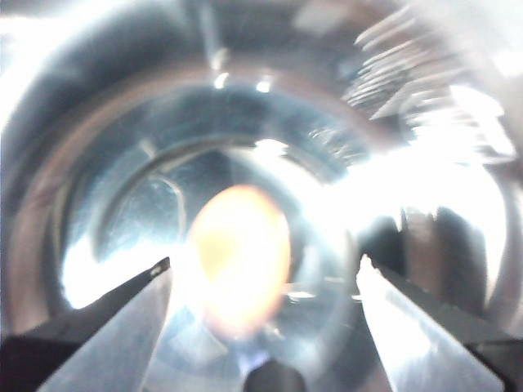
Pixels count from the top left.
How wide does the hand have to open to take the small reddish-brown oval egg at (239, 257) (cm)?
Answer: about 5.6 cm
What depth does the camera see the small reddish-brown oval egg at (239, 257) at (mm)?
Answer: about 200 mm
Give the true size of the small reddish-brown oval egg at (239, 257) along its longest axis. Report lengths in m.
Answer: about 0.079 m
